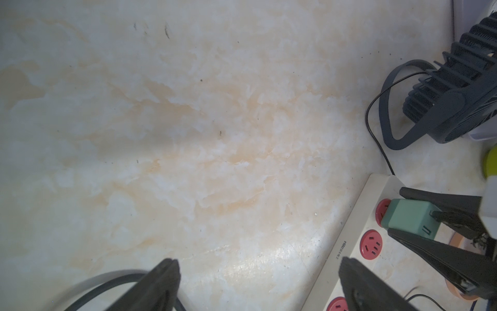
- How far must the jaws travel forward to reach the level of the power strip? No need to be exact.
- Around 4 inches.
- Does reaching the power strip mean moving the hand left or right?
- Right.
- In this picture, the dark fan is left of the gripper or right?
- Right.
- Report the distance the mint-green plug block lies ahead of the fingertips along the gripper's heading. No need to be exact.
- Around 3 inches.
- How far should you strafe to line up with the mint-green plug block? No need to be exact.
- Right by 7 inches.
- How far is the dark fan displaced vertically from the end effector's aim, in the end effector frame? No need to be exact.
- Up by 2 inches.
